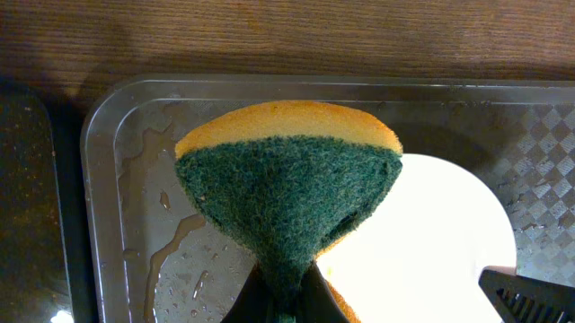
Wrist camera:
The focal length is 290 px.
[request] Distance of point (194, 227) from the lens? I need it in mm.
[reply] 209
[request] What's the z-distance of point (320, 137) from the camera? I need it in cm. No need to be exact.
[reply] 7
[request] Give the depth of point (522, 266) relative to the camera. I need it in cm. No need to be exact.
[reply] 24
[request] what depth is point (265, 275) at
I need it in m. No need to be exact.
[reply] 0.07
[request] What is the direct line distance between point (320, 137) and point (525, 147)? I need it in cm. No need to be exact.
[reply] 24
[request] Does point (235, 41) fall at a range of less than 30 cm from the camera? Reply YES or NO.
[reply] YES
